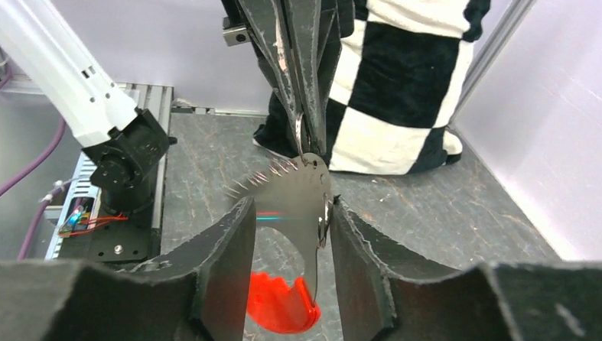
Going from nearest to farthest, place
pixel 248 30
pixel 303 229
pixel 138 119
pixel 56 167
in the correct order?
pixel 303 229 → pixel 248 30 → pixel 138 119 → pixel 56 167

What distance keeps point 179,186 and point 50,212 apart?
171 millimetres

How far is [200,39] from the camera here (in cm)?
64.5

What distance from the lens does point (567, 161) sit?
2.099ft

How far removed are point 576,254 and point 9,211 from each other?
3.036ft

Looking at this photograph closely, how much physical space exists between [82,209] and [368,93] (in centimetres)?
45.6

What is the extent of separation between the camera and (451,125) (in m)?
0.904

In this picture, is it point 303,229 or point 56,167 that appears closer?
point 303,229

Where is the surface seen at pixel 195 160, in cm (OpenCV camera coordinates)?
(-18.4, -1.7, 57.2)

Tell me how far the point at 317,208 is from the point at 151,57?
24.85 inches

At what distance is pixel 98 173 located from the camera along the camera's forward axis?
385 millimetres

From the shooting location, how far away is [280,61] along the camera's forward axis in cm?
14.7

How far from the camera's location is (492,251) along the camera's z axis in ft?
1.945

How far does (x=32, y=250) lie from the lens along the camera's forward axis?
39.9 centimetres

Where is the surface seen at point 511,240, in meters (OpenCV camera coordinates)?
(0.396, 0.131, 0.626)

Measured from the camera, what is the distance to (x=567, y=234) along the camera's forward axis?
639 millimetres

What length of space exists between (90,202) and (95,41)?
333 mm

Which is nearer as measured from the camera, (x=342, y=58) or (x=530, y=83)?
(x=342, y=58)

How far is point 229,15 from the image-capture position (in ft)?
0.626

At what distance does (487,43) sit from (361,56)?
1.483 feet

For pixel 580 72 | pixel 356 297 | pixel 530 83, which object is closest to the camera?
pixel 356 297

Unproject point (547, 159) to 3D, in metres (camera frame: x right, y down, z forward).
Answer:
(0.501, -0.023, 0.676)

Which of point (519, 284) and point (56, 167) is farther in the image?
point (56, 167)
